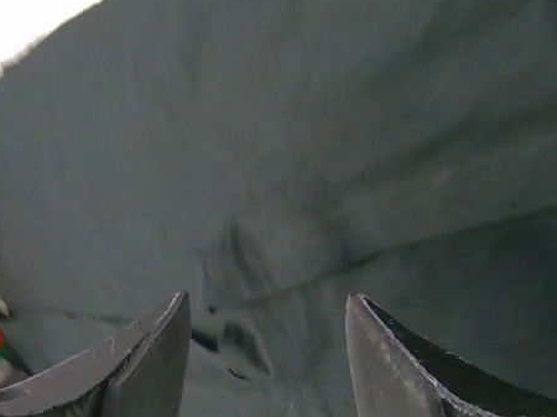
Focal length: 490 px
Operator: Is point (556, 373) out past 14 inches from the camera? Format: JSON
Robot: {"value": false}
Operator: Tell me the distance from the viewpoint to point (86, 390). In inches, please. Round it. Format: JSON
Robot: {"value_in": 3}
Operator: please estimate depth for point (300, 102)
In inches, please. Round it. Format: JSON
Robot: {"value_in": 9}
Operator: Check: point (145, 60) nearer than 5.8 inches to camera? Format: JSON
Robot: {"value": false}
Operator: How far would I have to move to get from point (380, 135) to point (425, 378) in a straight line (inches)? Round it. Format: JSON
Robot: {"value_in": 5}
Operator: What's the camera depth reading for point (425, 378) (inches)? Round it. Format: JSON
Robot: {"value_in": 3}
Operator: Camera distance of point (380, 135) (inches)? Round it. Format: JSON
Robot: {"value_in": 8}
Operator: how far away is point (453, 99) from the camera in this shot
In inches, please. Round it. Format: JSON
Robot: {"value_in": 7}
